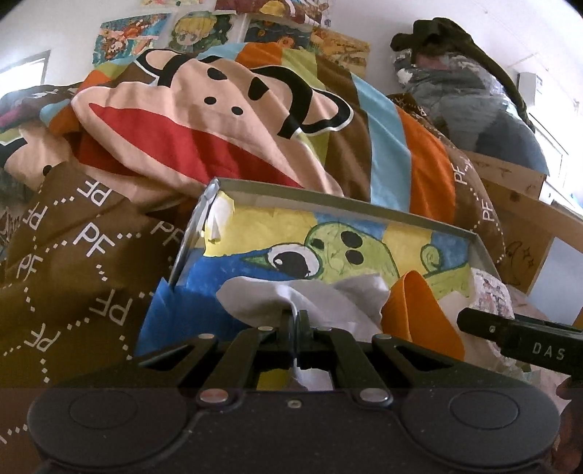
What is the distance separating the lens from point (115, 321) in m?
0.183

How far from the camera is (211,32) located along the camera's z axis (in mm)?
819

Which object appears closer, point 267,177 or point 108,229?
point 108,229

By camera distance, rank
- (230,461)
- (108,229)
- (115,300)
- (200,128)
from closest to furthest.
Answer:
(230,461), (115,300), (108,229), (200,128)

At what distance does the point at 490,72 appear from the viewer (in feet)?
2.187

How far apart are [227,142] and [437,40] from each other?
1.006m

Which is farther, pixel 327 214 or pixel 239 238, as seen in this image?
pixel 327 214

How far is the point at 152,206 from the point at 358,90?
15.29 inches

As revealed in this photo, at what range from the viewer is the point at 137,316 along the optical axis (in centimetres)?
19.0

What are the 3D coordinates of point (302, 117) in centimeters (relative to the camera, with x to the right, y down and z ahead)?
(1.1, -17.5, 32.8)

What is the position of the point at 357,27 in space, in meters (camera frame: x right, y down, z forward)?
(0.274, -0.963, 0.855)

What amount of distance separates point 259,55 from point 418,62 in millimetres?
727

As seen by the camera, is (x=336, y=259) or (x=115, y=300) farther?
(x=336, y=259)

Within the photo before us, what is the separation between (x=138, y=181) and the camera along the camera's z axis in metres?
0.255

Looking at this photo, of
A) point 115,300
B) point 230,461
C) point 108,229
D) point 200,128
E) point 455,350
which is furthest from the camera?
point 200,128

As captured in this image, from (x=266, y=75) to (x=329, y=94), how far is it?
10.3 centimetres

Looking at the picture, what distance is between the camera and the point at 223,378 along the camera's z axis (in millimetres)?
65

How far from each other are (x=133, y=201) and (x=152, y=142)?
66mm

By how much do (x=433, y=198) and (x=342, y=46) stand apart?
966mm

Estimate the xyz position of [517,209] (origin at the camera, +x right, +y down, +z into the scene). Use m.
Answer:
(0.531, -0.097, 0.480)

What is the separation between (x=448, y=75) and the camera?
0.704 m

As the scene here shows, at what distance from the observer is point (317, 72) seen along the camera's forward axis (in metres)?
0.447

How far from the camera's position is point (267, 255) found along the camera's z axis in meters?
0.268
